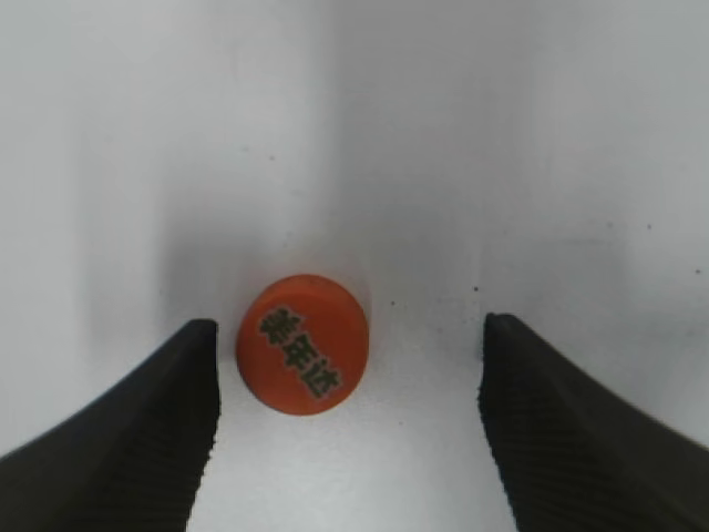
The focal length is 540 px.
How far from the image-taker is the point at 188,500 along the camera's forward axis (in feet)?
0.333

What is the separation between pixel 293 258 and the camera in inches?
4.78

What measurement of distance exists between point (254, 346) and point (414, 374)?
1.49 inches

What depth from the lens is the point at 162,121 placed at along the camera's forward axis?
0.388 feet

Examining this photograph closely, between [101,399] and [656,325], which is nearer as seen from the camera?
[101,399]

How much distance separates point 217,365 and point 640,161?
99mm

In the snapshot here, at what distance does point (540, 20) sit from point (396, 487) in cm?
10.7

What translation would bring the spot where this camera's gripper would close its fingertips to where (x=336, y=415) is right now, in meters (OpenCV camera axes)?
(-0.004, 0.014, 0.006)

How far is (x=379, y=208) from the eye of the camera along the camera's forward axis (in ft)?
0.388

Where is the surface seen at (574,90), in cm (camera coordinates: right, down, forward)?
(4.4, -3.2, 11.2)

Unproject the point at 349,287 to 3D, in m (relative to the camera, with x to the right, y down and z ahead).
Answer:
(-0.002, 0.009, 0.121)

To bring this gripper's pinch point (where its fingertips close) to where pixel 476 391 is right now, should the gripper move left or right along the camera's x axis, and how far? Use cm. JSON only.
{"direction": "right", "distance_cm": 2.8}

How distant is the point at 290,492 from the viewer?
130 millimetres

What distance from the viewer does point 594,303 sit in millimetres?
118

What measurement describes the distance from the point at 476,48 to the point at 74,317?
107mm

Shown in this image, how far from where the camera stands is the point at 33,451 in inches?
2.83

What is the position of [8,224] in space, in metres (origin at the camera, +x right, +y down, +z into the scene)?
(-0.079, -0.005, 0.124)

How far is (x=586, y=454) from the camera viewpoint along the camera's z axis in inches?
2.85

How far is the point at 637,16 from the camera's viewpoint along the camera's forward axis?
0.109 meters

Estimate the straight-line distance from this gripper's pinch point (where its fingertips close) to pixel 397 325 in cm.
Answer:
1.3

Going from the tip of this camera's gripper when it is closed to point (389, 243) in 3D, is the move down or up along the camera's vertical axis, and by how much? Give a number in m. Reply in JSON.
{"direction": "up", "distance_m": 0.026}

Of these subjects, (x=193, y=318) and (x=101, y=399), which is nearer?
(x=101, y=399)
